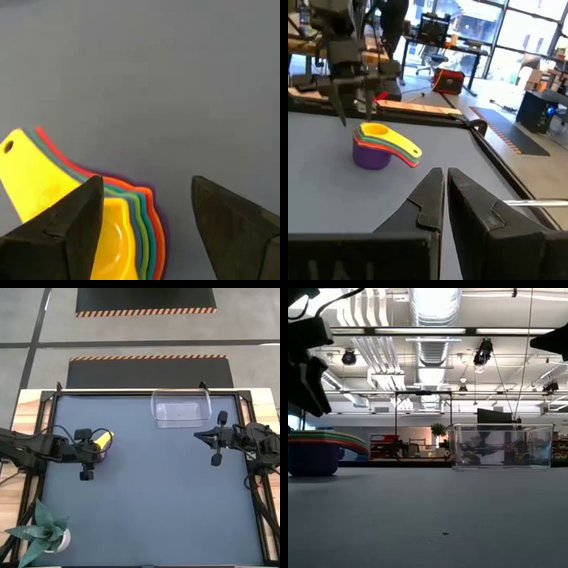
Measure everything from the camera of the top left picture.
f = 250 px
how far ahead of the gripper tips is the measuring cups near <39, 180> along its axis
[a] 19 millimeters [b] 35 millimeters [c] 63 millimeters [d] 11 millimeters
b

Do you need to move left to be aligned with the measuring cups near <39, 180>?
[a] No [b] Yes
b

